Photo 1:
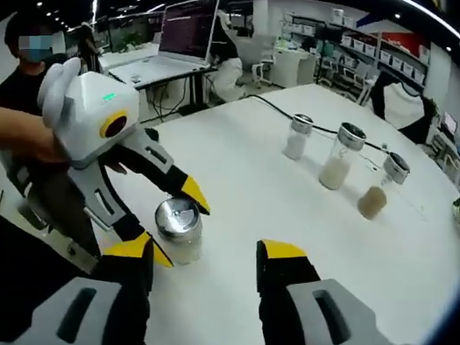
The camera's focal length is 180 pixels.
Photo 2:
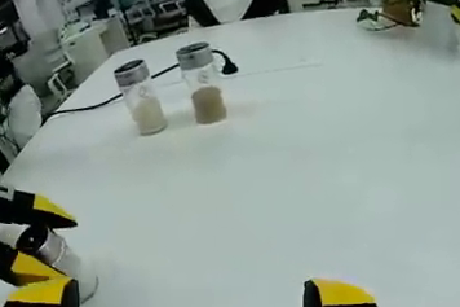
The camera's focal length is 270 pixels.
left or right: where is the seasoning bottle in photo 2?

Left.

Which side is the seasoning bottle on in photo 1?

Right.

